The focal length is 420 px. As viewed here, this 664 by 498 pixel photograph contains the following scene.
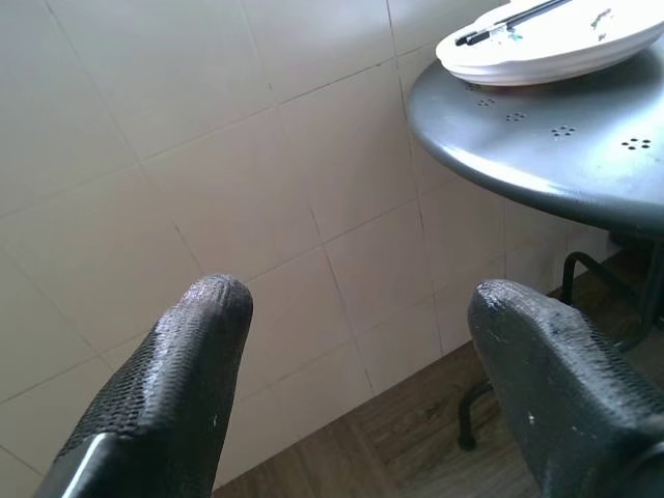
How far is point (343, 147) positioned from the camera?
2.170 feet

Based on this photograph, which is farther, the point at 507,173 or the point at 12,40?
the point at 12,40

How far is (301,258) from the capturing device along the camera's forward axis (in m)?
0.742

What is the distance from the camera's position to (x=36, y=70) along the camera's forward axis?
44.5cm

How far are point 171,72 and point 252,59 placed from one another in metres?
0.101

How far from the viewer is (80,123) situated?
487 mm

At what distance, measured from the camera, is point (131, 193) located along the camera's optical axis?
0.556m

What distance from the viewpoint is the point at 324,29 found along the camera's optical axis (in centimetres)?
55.2

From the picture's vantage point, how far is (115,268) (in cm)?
59.8

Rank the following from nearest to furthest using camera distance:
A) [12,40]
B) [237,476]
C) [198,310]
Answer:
[198,310] < [12,40] < [237,476]

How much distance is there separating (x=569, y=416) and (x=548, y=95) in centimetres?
39.6

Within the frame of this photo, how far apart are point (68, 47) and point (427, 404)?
3.008ft

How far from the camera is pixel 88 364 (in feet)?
2.167

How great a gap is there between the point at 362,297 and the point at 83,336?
1.598 feet

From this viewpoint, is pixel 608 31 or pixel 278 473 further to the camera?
pixel 278 473

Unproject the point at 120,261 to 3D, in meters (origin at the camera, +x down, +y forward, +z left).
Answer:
(0.014, 0.597, 0.307)

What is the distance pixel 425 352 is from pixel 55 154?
33.42 inches

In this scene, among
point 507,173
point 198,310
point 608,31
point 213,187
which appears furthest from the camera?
point 213,187

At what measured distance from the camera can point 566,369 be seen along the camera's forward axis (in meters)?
0.065

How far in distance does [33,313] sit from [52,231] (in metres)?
0.133

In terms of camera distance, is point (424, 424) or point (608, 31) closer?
point (608, 31)

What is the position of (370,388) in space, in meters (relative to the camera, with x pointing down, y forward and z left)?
(0.328, 1.013, -0.083)

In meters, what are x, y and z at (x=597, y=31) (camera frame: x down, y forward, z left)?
(-0.195, 0.366, -0.229)
